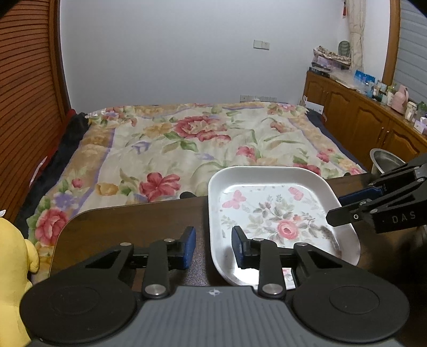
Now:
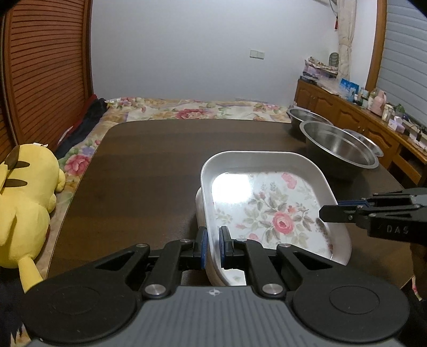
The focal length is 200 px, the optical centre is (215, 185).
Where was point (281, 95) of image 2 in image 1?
[290, 89]
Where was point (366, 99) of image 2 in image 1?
[385, 93]
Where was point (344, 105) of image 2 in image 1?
[363, 101]
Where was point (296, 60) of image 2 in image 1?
[305, 50]
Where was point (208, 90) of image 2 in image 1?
[208, 88]
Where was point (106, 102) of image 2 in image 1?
[87, 117]
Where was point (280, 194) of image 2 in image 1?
moved
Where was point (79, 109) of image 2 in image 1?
[54, 131]
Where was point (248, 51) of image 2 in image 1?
[251, 42]
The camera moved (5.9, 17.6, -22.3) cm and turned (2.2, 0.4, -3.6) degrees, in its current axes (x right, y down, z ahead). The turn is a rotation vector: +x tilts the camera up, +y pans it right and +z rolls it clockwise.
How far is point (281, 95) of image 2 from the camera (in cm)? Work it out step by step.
Match in image 1: (290, 89)
Lens distortion: too large to triangulate
Estimated depth: about 214.1 cm
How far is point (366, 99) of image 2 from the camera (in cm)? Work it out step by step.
Match in image 1: (385, 93)
Lens distortion: too large to triangulate
Estimated depth: about 137.2 cm
